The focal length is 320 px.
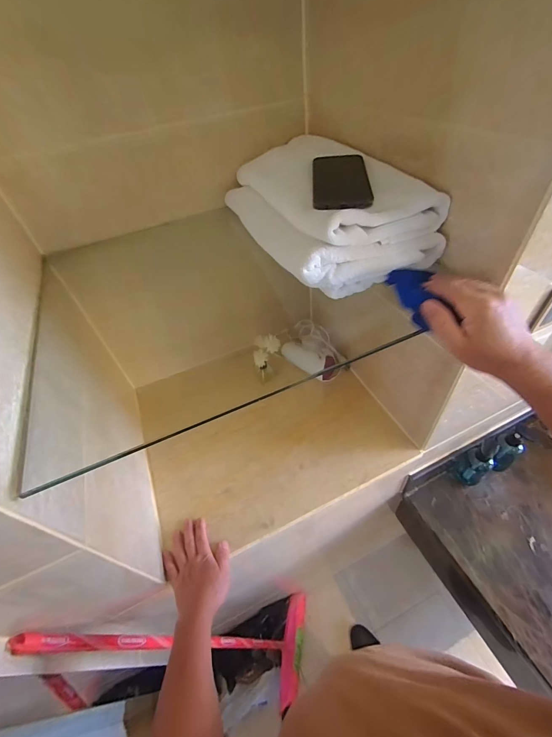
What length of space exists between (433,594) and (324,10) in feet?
5.77

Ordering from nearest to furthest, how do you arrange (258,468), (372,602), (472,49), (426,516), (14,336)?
1. (472,49)
2. (14,336)
3. (258,468)
4. (426,516)
5. (372,602)

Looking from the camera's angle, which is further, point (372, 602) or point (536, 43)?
point (372, 602)

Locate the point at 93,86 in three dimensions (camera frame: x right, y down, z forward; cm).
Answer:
(-30.0, -46.3, 52.4)

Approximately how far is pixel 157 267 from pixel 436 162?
56.6 cm

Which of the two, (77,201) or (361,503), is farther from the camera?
(361,503)

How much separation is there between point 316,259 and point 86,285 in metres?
0.54

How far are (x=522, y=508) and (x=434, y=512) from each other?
0.22m

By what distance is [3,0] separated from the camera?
0.43 meters

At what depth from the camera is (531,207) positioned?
340mm

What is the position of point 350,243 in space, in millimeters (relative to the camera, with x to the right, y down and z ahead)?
(96, -159, 404)

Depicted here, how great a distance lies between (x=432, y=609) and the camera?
1249 millimetres

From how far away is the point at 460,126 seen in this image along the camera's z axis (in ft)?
1.25

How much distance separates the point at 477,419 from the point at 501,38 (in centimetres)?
73.1

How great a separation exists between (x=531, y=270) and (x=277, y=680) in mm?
1395

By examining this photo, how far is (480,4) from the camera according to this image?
0.32 m

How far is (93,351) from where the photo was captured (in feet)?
2.23

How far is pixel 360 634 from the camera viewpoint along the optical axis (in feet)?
3.83

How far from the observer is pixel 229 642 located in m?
0.85

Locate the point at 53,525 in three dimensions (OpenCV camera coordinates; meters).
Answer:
(-0.241, 0.171, 0.344)

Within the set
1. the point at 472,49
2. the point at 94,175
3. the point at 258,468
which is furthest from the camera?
the point at 258,468

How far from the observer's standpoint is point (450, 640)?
1191 mm

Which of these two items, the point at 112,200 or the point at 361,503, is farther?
the point at 361,503
